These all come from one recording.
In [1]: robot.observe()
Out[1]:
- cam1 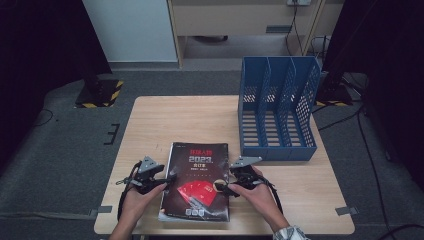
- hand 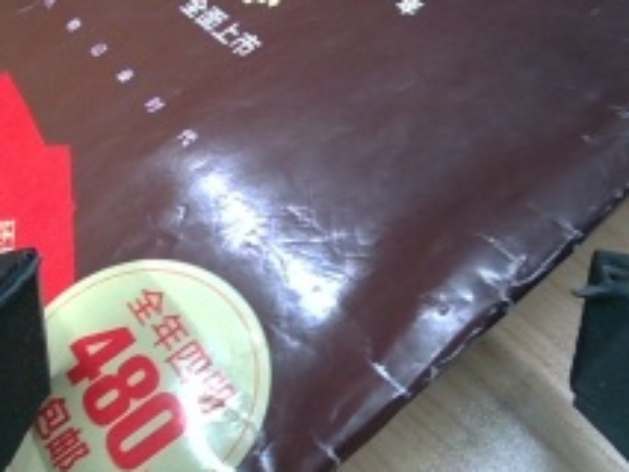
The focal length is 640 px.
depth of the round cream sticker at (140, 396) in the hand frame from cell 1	0.093 meters
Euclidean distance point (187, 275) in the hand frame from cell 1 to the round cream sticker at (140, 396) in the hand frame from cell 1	0.021 meters
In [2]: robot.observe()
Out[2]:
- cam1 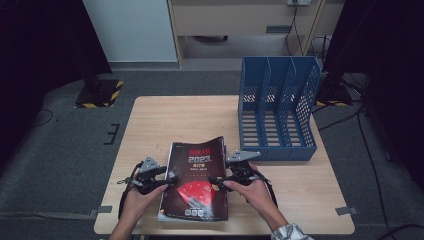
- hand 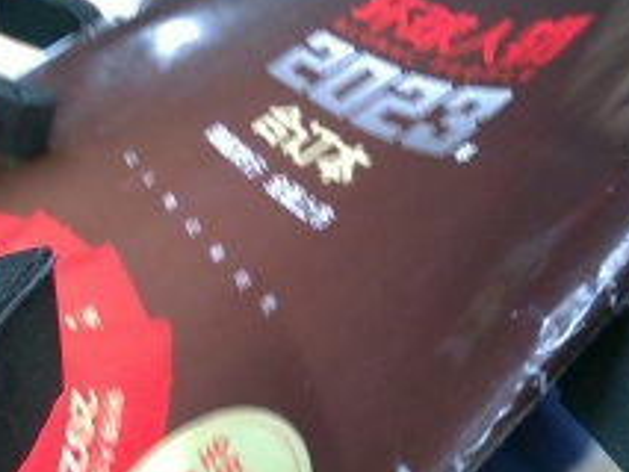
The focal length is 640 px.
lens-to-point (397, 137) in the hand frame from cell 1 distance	0.113 meters
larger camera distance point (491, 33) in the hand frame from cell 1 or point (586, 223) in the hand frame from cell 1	point (491, 33) in the hand frame from cell 1
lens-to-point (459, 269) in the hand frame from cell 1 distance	0.097 meters
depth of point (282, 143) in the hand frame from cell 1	0.117 meters
